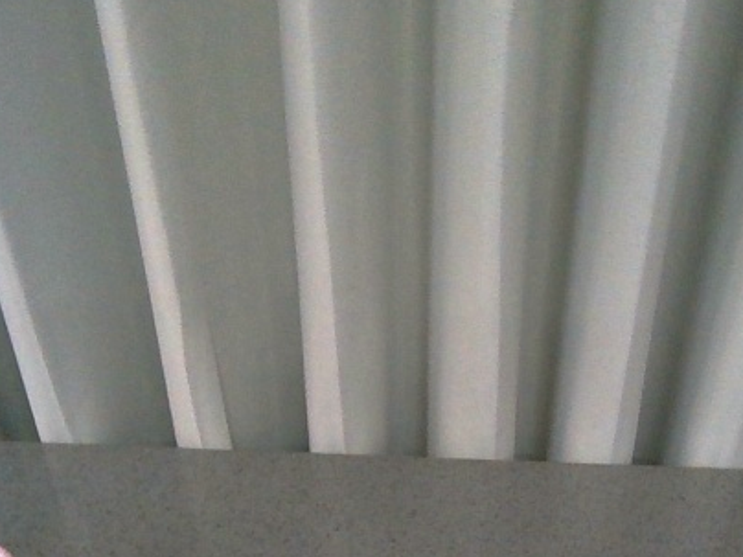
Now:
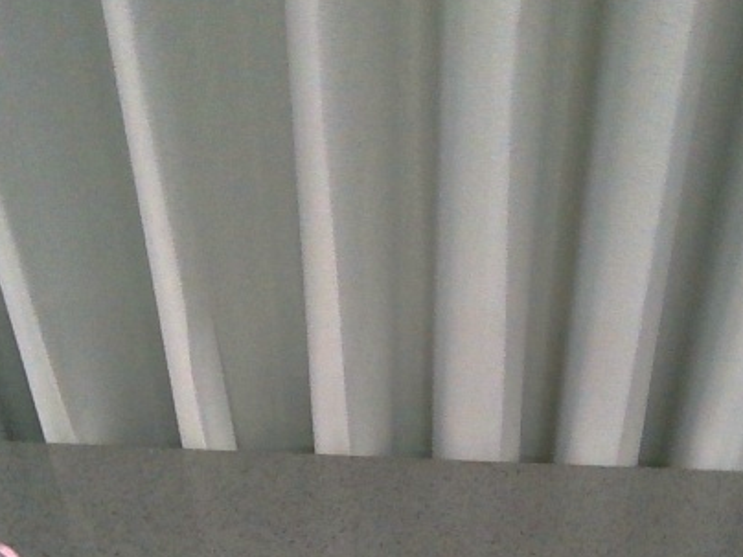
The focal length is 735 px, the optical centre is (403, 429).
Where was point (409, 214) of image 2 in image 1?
[402, 213]
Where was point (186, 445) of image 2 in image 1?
[181, 445]
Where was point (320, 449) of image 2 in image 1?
[315, 448]
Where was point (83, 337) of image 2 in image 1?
[78, 337]
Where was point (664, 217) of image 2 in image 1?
[657, 215]
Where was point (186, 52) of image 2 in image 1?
[179, 52]
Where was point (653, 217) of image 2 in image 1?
[646, 215]
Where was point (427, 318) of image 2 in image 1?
[421, 317]
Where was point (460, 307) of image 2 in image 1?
[454, 306]
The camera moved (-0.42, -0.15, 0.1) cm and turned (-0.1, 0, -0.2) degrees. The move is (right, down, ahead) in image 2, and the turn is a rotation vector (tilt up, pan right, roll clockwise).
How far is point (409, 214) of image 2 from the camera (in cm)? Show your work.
Match in image 1: (402, 213)
Lens distortion: small
Without the rotation = (402, 213) rotated by (0.1, 0, 0.2) degrees = (403, 212)
Shift in x = 403 − 409 = -6 px, too small to triangulate
Depth ≈ 57.9 cm
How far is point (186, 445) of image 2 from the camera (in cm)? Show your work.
Match in image 1: (181, 445)
Lens distortion: small
Without the rotation = (181, 445) rotated by (0.1, 0, 0.2) degrees = (181, 443)
Shift in x = 181 − 186 = -5 px, too small to triangulate
Depth ≈ 67.7 cm
